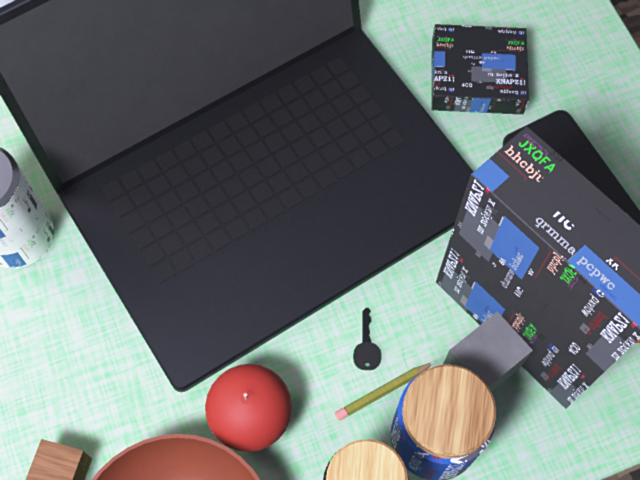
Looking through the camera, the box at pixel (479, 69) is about 93.2 centimetres away.
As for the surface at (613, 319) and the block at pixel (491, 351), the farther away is the block at pixel (491, 351).
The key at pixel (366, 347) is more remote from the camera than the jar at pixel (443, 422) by 12.6 centimetres.
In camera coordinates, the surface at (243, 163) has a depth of 90.9 centimetres.
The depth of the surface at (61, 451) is 78.3 centimetres.
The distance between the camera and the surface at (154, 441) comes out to 76.7 centimetres.
